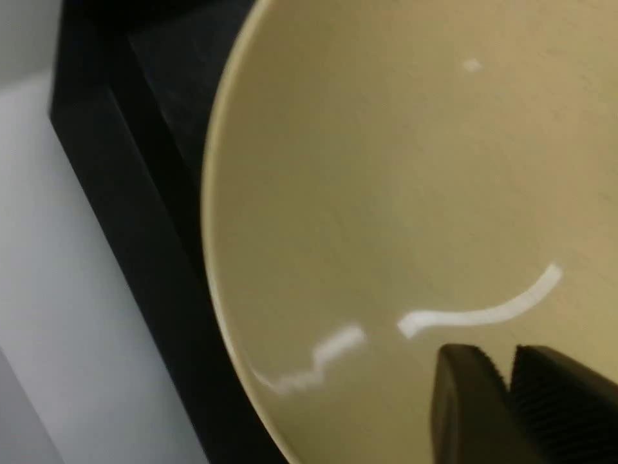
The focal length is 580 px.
Input: does the camera sit more than 10 centimetres from pixel (439, 301)
Return a boolean.
Output: True
Input: What distance is there between pixel (450, 39) and pixel (126, 152) (cm)? Roughly is fine. Don't use digits.
Output: Thirteen centimetres.
Input: Measure the straight-line distance from pixel (604, 214) to pixel (441, 268). Answer in cm. Roughly is fine. Don't use digits.
Output: Seven centimetres.
Input: In the actual world, pixel (439, 301) is how far from pixel (441, 110) (cm)? Roughly is fine. Don't use digits.
Output: Eight centimetres.
Input: Tell me how far into the scene pixel (604, 214) sits, measured from the camera. Answer in cm. Roughly is fine. Don't use digits.
Output: Twenty-four centimetres.
Input: From where this photo was taken, how far away is pixel (126, 152) (cm)? Roughly is fine. Don't use digits.
Output: Twenty-three centimetres.
Input: Would you say pixel (450, 39) or pixel (552, 197) is farther from the camera?
Output: Pixel (552, 197).
